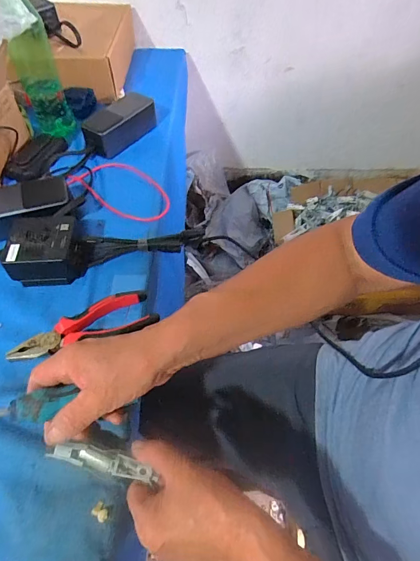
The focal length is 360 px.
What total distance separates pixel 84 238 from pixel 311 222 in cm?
75.3

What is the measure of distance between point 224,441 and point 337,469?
0.504 ft

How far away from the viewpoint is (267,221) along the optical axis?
1136 mm

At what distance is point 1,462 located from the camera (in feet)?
1.062

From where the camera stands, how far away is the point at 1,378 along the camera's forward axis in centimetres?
36.2

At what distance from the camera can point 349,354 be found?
0.477 m

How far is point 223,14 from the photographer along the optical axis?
76.6cm

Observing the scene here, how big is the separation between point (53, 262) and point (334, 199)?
2.825 ft

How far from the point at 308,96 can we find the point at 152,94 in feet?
1.314

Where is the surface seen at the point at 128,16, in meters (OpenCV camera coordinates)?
(-0.171, -0.552, 0.744)

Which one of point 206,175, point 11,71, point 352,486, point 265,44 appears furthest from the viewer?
point 206,175

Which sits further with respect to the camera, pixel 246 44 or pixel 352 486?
pixel 246 44

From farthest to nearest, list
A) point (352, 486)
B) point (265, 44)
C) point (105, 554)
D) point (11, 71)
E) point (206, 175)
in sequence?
point (206, 175) > point (265, 44) > point (11, 71) > point (352, 486) > point (105, 554)

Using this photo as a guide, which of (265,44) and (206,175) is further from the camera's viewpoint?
(206,175)

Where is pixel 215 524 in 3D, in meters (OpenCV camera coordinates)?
(0.005, 0.188, 0.273)

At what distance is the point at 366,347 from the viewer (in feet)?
1.531

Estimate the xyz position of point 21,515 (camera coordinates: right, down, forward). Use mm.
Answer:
(-162, 202, 306)

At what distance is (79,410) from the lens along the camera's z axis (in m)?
0.289

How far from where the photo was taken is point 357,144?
3.385 ft

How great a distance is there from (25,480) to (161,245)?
11.46 inches

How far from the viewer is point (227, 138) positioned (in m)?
1.004

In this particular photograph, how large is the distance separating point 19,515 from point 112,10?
0.878 m
